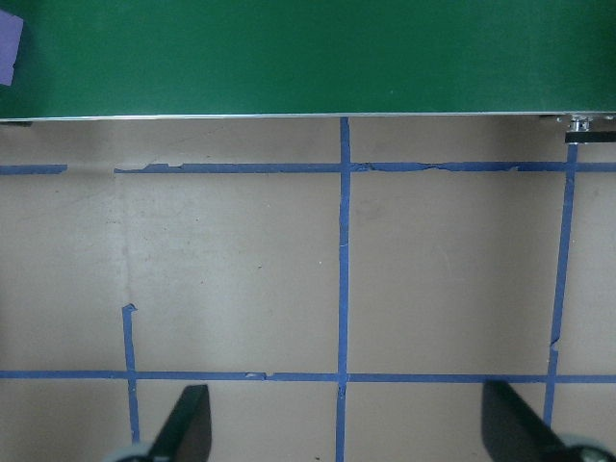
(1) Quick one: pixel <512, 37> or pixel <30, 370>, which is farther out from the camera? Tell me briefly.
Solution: Comparing pixel <30, 370> with pixel <512, 37>, the object at greater depth is pixel <30, 370>.
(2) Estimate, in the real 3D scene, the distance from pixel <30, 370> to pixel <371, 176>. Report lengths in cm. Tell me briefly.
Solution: Going straight from pixel <30, 370> to pixel <371, 176> covers 45.7 centimetres.
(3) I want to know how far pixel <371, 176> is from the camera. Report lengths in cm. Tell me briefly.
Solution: Pixel <371, 176> has a depth from the camera of 47.8 centimetres.
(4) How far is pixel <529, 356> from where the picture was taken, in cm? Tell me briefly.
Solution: Relative to the camera, pixel <529, 356> sits at a depth of 50.6 centimetres.
